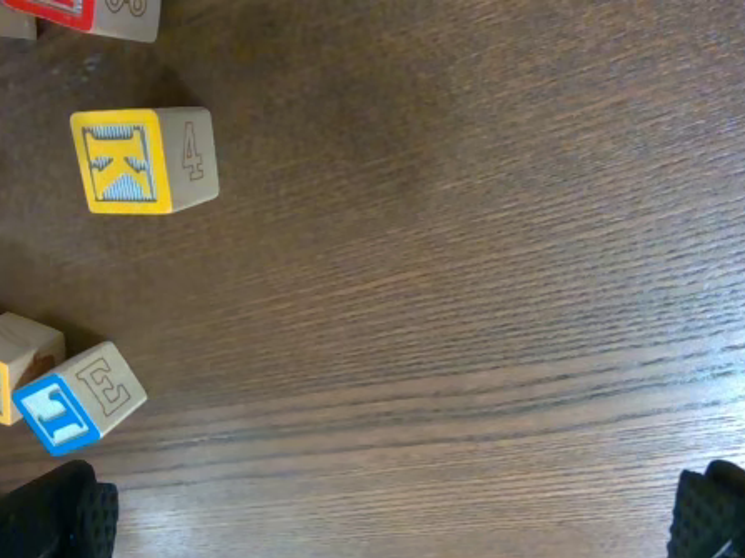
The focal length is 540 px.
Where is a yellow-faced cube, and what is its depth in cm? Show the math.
Location: (145, 149)
Endpoints: (80, 165), (216, 157)
Size in the image = √((216 − 80)² + (165 − 157)²) = 136 px
Physical size ≈ 4.1 cm
Distance from the camera = focal length × physical size / size in the image = 540 × 4.1 / 136 = 16.3 cm
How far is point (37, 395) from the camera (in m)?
0.20
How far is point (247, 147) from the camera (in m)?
0.18
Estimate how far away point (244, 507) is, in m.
0.24
